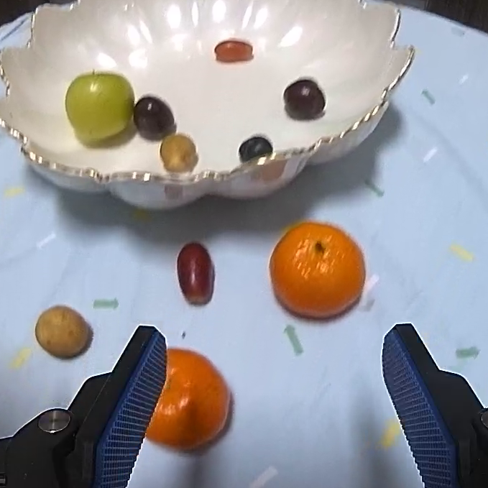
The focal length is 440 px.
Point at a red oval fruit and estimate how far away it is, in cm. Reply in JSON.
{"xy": [193, 265], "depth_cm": 22.4}
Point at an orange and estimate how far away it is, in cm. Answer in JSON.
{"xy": [317, 265], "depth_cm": 20.2}
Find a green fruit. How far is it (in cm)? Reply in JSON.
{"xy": [97, 103], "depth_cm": 25.9}
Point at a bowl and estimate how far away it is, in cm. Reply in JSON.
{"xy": [153, 28], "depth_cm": 35.5}
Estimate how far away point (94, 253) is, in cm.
24.2
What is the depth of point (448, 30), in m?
0.38
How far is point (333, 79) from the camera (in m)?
0.32
